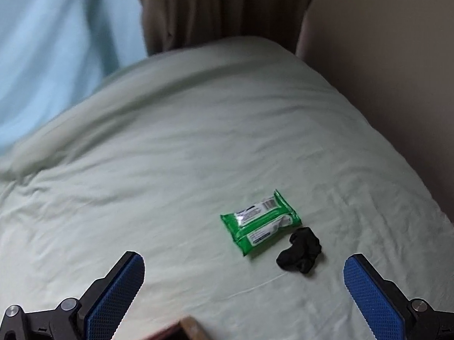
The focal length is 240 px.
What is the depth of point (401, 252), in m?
0.37
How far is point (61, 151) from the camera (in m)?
0.38
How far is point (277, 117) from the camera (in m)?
0.48
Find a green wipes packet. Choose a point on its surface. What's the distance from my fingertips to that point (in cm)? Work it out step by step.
Where the fingertips would meet: at (243, 252), depth ≈ 13.1 cm
Green wipes packet: at (250, 226), depth ≈ 34.8 cm
Forward = object depth − fingertip depth = 34.8 − 13.1 = 21.7 cm
Right of the fingertips ≈ 0.9 cm
Down from the fingertips ≈ 1.9 cm
Straight-line distance = √(forward² + right² + down²) = √(21.7² + 0.9² + 1.9²) = 21.8 cm
